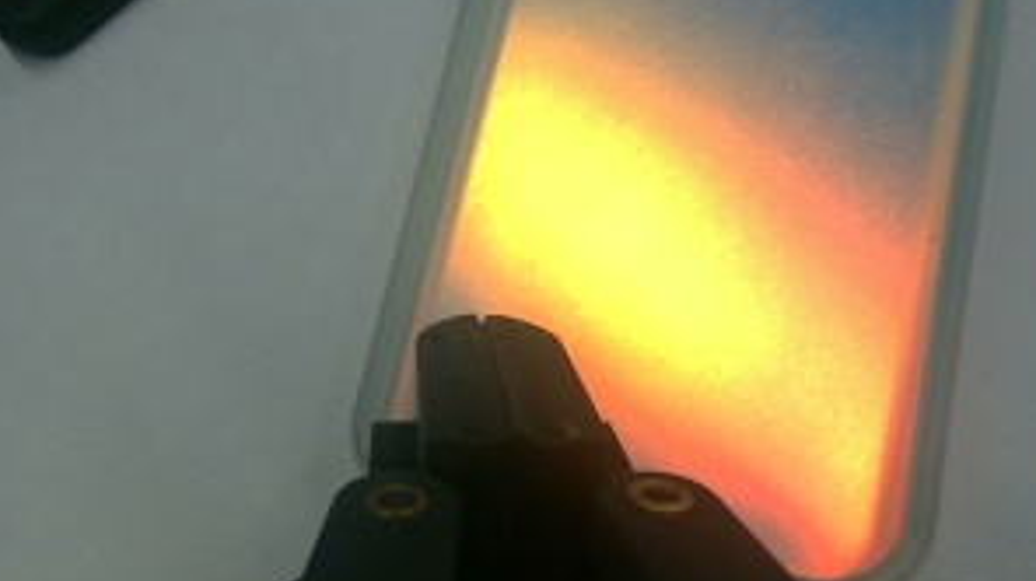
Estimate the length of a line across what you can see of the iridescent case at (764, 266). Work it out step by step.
Physical size ≈ 7.9 cm
Edge pixels: (407, 217), (961, 294)
Apparent size = √((961 - 407)² + (294 - 217)²) = 559 px
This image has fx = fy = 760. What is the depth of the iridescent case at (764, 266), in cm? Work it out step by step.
Distance = focal length × physical size / apparent size = 760 × 7.9 / 559 = 10.7 cm
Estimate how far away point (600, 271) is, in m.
0.113
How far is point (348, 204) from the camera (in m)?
0.129
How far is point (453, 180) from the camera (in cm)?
12.4
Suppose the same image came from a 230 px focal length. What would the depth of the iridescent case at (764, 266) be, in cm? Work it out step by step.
Distance = focal length × physical size / apparent size = 230 × 7.9 / 559 = 3.3 cm
